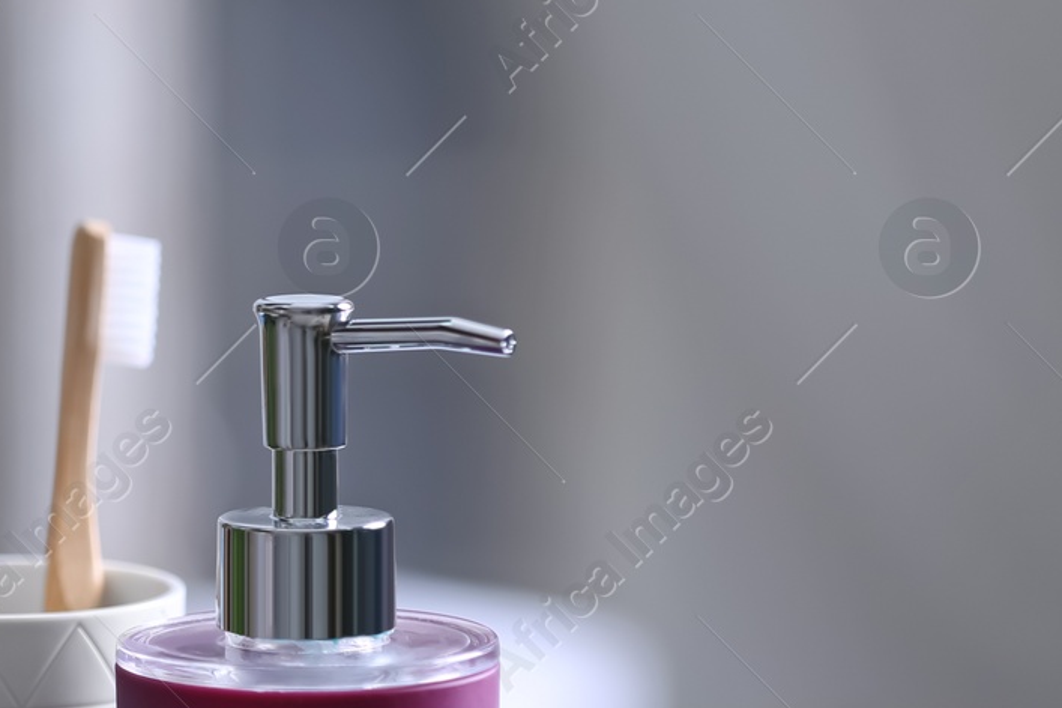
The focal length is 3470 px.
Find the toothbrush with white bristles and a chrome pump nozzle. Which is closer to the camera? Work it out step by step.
Toothbrush with white bristles: at (84, 352), depth ≈ 68.9 cm
Chrome pump nozzle: at (305, 438), depth ≈ 62.4 cm
Comparison: 62.4 < 68.9
Answer: chrome pump nozzle
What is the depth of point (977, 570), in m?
0.877
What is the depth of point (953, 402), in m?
0.884
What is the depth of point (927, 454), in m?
0.891
